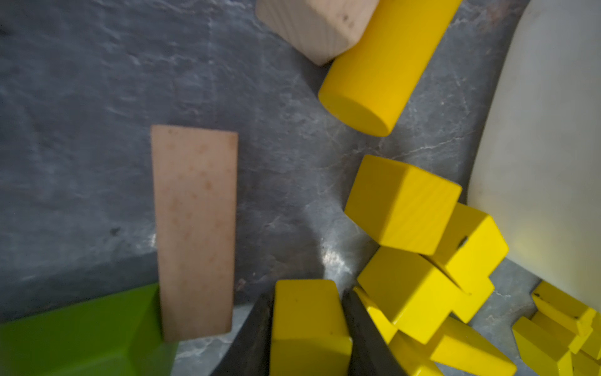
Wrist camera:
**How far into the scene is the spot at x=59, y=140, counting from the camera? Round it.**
7 cm

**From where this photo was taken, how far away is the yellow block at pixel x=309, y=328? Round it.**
7 cm

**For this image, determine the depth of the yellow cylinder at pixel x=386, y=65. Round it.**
6 cm

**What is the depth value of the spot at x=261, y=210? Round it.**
9 cm

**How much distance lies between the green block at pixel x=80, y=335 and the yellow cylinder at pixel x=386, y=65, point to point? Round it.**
12 cm

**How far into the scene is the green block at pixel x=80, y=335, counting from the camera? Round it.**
7 cm

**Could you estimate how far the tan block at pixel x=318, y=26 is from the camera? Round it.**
6 cm

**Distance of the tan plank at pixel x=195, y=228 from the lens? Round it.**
7 cm

